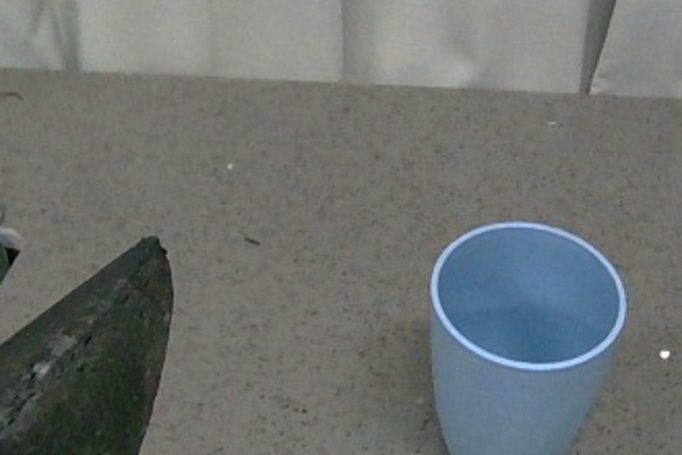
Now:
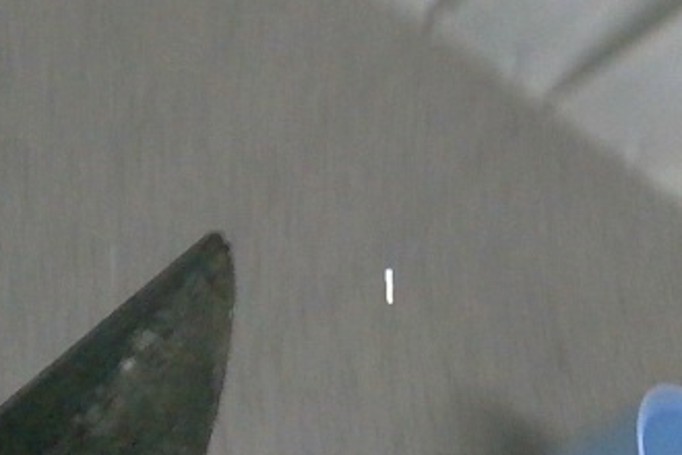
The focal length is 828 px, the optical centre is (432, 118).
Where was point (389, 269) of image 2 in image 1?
hidden
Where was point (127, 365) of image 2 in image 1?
on the gripper
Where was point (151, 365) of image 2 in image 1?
on the gripper
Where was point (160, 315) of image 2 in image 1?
on the gripper
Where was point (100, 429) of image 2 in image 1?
on the gripper
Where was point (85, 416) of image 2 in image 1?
on the gripper
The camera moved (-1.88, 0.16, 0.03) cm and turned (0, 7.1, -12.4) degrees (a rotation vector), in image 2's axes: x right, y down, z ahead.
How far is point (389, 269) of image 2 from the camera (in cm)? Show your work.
Same point in image 1: hidden, so can't triangulate
Depth by eye ≈ 48.3 cm
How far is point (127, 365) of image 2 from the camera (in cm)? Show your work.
Same point in image 1: it moves with the camera, so can't triangulate
Depth by eye ≈ 7.5 cm
